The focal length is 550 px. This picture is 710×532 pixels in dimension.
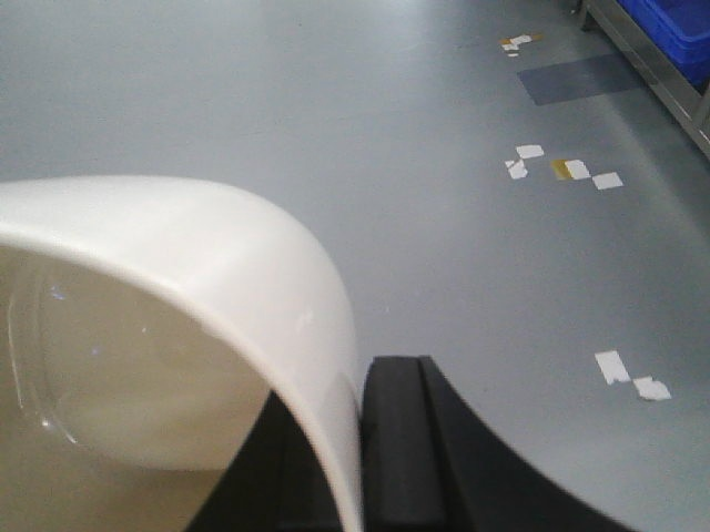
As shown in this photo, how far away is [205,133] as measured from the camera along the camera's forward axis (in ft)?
5.52

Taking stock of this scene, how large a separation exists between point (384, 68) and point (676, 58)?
2.694 feet

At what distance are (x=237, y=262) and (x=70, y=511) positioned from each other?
0.12 m

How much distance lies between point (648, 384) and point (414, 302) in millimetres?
494

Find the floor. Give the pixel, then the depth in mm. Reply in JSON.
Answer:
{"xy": [334, 100], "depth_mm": 1704}

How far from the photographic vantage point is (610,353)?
3.686 feet

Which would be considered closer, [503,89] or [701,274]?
[701,274]

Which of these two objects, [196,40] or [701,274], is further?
[196,40]

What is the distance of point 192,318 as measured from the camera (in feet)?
0.53

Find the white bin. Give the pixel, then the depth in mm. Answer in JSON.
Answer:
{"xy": [212, 278], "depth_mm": 89}

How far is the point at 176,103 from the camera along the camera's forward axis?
1.78m

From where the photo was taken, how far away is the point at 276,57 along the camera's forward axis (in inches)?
73.64

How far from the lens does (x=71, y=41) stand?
6.812ft

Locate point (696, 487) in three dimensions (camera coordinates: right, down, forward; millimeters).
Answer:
(603, 426, 957)

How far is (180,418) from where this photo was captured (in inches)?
6.71

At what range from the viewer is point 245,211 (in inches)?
4.53

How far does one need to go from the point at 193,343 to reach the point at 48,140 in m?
1.86

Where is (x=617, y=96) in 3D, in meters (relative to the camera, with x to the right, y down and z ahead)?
(0.749, -0.422, 1.554)
